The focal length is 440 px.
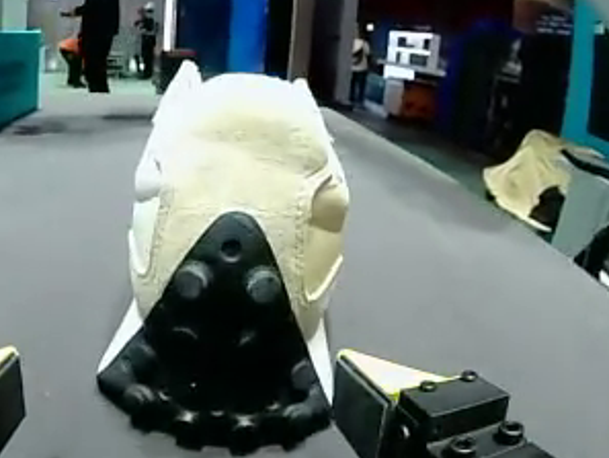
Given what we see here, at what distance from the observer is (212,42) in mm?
5921

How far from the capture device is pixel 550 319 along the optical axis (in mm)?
257

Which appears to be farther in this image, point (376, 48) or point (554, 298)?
point (376, 48)

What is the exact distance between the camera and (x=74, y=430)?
0.419ft

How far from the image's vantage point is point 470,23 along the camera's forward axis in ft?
15.21

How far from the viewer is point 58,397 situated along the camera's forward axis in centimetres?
13.9

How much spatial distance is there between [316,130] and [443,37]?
18.861 feet

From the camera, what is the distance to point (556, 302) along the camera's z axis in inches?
10.99

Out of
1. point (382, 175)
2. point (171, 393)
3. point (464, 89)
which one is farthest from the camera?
point (464, 89)

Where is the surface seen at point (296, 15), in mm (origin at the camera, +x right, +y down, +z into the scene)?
(1, -2969, 5600)

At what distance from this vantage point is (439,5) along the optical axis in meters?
4.97

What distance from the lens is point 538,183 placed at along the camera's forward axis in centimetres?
209.5

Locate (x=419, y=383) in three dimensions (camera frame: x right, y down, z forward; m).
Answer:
(0.027, 0.034, 0.092)

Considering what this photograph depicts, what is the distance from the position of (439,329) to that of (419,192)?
0.26m

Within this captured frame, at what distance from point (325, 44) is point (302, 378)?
20.864 ft

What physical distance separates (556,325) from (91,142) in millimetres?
510

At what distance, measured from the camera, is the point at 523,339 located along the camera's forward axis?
23.3cm

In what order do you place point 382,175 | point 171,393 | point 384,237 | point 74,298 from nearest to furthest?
point 171,393
point 74,298
point 384,237
point 382,175

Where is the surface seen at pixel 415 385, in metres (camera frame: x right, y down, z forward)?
(0.026, 0.035, 0.092)

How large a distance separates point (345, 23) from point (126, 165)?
617.6 cm

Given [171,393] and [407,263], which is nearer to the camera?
[171,393]

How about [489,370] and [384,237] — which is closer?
[489,370]

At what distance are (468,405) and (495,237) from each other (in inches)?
13.31
